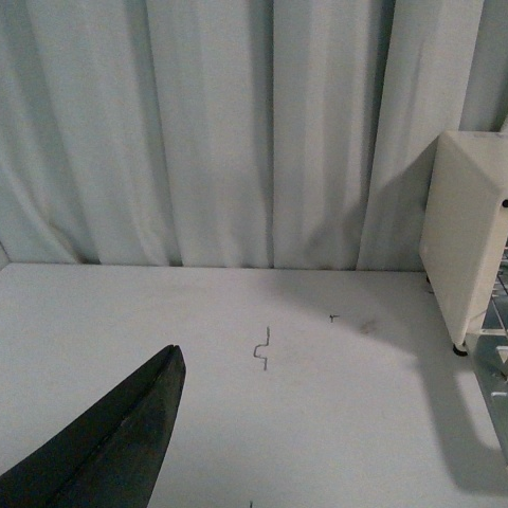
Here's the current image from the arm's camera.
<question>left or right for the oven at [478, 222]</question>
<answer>right</answer>
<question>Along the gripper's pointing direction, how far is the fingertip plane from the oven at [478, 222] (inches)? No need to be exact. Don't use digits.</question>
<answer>eleven inches</answer>
